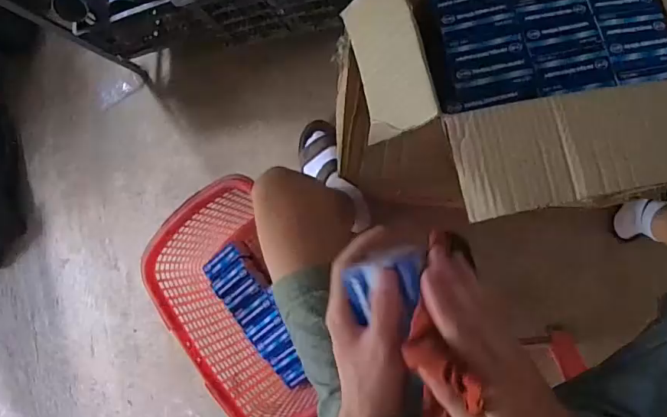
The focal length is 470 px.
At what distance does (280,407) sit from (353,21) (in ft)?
2.374

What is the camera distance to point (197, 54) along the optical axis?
45.97 inches

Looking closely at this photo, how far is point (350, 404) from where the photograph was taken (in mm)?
328

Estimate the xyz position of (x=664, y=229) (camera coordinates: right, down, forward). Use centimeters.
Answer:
(55.6, 3.4, 65.1)

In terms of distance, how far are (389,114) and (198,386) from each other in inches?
34.51

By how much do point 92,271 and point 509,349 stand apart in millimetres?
1206

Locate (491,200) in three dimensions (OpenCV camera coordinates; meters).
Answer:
(0.146, -0.008, 0.421)

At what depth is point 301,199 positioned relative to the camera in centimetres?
52.8

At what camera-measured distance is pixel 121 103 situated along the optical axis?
1.210 meters

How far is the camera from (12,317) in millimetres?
1323

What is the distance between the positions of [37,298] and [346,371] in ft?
4.438

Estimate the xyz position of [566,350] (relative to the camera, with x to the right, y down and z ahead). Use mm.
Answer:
(410, 255, 734)

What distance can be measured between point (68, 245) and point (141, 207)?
31.7 centimetres

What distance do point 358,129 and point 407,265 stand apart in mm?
388

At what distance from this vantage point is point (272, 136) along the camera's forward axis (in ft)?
3.637

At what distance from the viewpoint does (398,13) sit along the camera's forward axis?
0.499m

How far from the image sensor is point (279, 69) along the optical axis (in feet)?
3.684

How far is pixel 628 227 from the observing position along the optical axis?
0.795 m
